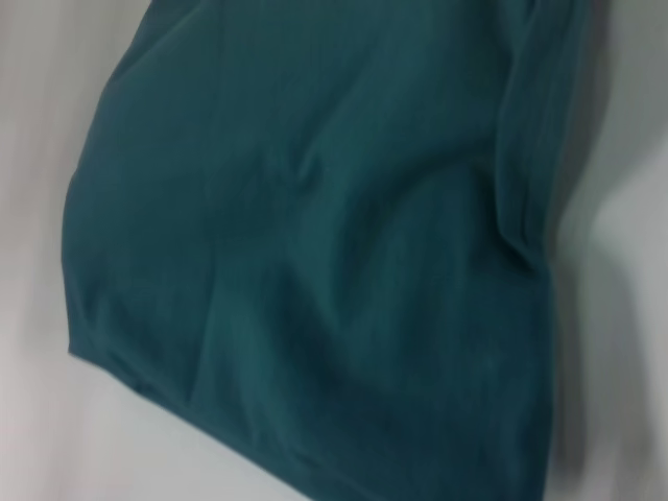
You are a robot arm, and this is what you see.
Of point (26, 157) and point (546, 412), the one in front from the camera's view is point (546, 412).
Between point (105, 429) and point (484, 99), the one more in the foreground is point (484, 99).
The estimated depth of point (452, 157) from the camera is 9.6 inches.
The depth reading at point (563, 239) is 8.6 inches.
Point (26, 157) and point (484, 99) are 15.6 inches apart.
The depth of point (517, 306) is 8.8 inches.
